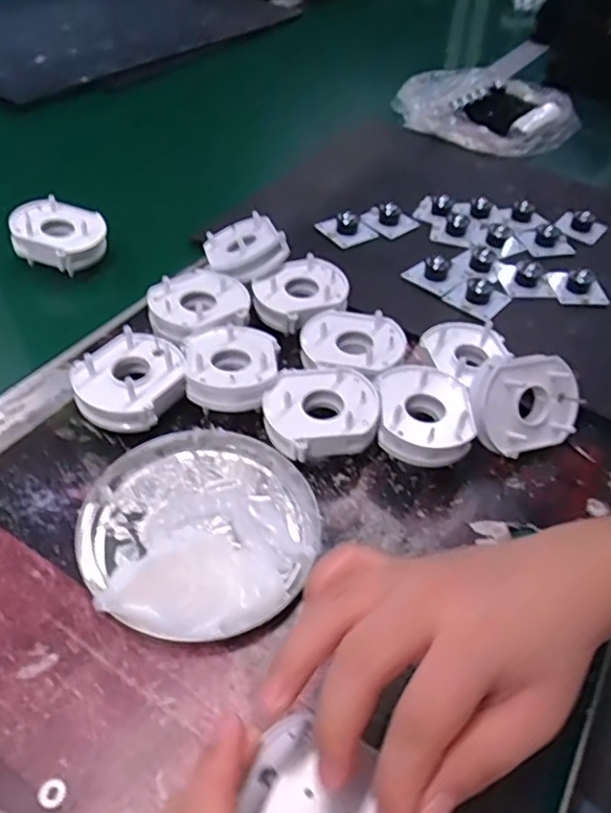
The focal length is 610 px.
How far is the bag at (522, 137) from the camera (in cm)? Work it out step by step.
Edges: (401, 85), (572, 136)
Actual span ≈ 22.5 cm
Span in the image = √((572 − 401)² + (136 − 85)²) = 178 px
Distance from the camera = focal length × actual span / span in the image = 610 × 22.5 / 178 = 77.1 cm
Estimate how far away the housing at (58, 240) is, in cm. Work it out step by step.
Edges: (8, 230), (107, 230)
Actual span ≈ 8.1 cm
Span in the image = 107 − 8 = 99 px
Distance from the camera = focal length × actual span / span in the image = 610 × 8.1 / 99 = 49.9 cm
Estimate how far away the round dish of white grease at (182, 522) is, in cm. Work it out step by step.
Edges: (75, 535), (321, 535)
Actual span ≈ 13.6 cm
Span in the image = 321 − 75 = 246 px
Distance from the camera = focal length × actual span / span in the image = 610 × 13.6 / 246 = 33.7 cm
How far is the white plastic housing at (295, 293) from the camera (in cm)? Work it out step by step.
Edges: (257, 314), (343, 272)
Actual span ≈ 7.2 cm
Span in the image = √((343 − 257)² + (314 − 272)²) = 96 px
Distance from the camera = focal length × actual span / span in the image = 610 × 7.2 / 96 = 45.8 cm
